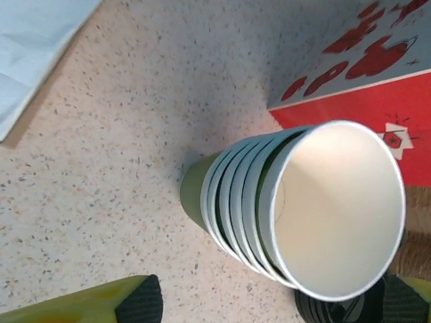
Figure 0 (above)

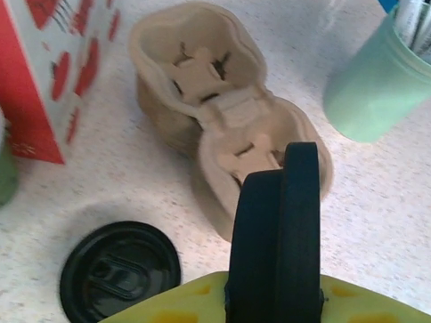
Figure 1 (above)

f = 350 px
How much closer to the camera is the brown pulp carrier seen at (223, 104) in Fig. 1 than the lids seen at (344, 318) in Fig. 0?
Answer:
0.077 m.
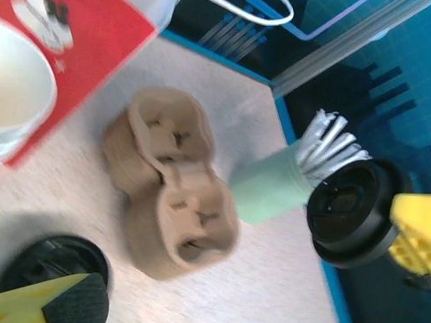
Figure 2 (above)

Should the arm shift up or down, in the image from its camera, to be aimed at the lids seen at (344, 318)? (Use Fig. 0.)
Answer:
Down.
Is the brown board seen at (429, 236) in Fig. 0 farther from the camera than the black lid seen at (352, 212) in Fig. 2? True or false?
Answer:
True.
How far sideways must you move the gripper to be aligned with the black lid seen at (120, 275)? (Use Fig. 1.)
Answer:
Left by 0.124 m.
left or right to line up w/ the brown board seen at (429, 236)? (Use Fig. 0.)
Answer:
Right.
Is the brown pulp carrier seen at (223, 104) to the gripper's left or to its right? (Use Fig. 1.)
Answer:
Left.
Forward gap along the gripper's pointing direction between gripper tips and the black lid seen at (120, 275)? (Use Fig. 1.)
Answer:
0.140 m.
